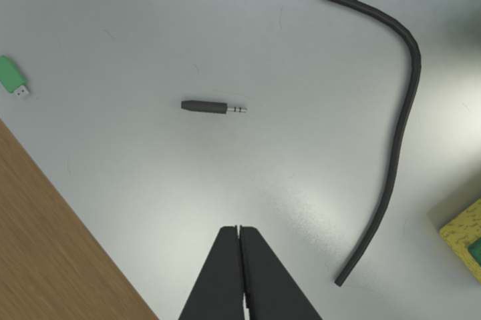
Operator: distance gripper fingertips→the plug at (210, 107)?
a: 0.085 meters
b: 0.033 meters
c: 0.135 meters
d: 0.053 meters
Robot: c
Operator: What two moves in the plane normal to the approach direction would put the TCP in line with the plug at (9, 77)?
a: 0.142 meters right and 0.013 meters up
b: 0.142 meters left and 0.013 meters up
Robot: b
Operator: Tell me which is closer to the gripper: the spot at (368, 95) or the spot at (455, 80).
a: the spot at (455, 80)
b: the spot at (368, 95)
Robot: b
